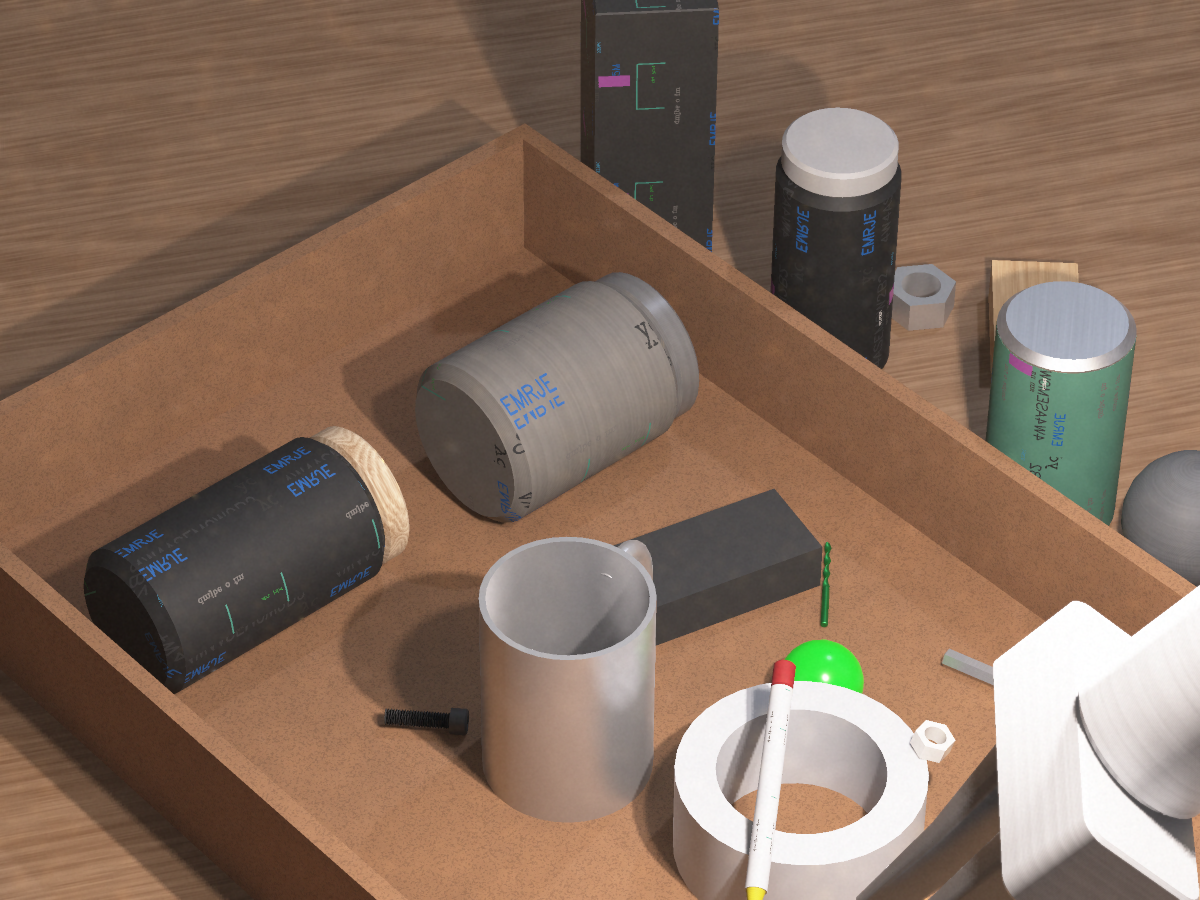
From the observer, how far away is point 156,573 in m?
1.802

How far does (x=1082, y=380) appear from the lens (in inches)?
72.89

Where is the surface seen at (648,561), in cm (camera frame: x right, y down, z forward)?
(2.2, 5.1, 181.3)

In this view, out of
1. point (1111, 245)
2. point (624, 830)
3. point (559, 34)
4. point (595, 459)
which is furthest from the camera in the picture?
point (559, 34)

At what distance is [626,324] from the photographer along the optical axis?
1.922 metres

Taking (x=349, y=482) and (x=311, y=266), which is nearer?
(x=349, y=482)

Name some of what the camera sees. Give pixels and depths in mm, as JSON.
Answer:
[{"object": "bolt", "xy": [430, 719], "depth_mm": 1826}, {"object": "nut", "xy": [936, 736], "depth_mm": 1760}]

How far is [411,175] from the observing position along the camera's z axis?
2.149 meters

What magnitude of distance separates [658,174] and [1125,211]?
0.878 feet

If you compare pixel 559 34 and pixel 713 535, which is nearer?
pixel 713 535

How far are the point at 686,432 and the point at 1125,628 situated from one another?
265 millimetres

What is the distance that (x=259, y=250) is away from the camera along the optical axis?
2100mm

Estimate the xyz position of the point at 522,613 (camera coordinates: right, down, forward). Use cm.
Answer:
(-3.5, 7.4, 179.7)

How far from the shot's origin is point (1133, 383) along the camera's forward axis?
202.2 centimetres

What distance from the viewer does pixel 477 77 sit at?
2.216 metres

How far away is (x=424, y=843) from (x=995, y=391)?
0.354 meters

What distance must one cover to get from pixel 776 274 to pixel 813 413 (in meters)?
0.077

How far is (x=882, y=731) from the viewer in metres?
1.766
